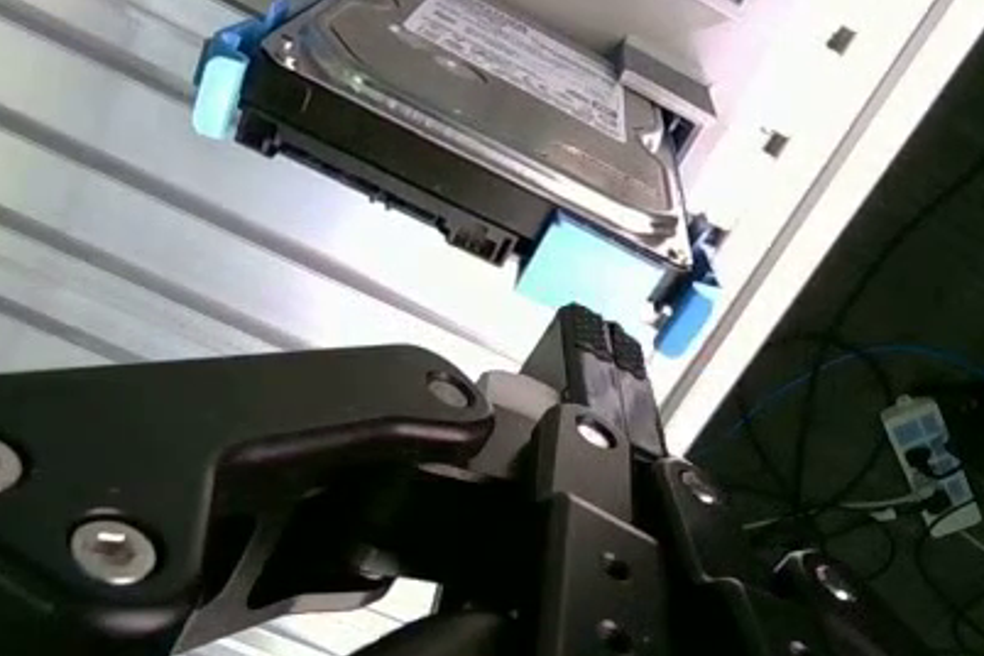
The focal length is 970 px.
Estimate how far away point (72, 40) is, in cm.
34.0
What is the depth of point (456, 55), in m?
0.235
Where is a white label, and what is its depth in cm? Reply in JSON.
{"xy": [495, 40], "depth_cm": 26.4}
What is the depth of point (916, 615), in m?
1.525
